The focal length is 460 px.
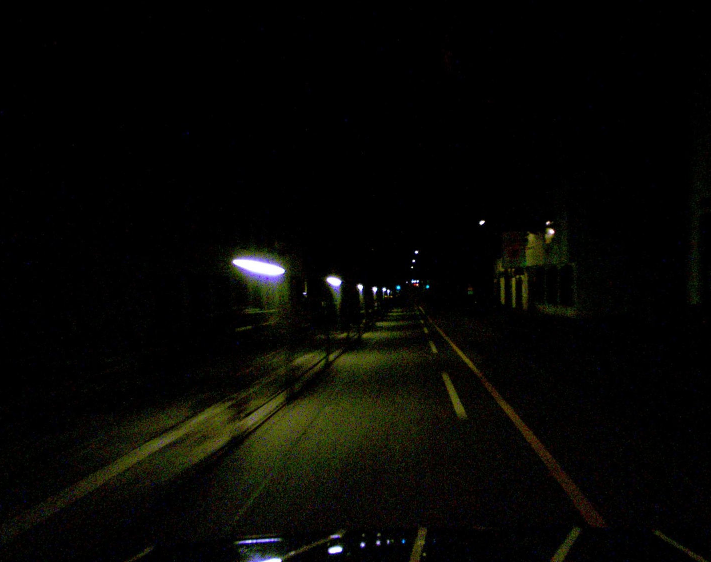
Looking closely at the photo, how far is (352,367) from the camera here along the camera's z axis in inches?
423

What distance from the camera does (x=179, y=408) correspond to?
24.5 ft

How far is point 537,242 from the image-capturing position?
26660 millimetres

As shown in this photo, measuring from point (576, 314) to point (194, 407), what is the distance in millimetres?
19506

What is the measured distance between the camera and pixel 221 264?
30.7 m

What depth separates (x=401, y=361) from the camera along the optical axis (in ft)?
36.3

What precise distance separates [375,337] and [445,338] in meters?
2.99

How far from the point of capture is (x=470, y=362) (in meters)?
10.4

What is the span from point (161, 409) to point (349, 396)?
2891 millimetres

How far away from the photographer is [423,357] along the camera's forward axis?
1158 cm

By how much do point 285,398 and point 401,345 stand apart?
7480 millimetres

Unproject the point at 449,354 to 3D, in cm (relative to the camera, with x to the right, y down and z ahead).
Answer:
(254, 194, 1195)

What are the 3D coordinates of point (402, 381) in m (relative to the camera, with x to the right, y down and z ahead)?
(0.91, 1.91, 8.61)

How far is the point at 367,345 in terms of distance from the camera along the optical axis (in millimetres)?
15265

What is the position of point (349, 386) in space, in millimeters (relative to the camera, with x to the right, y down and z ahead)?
(-88, 1985, 8679)

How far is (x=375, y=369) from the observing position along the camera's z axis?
406 inches
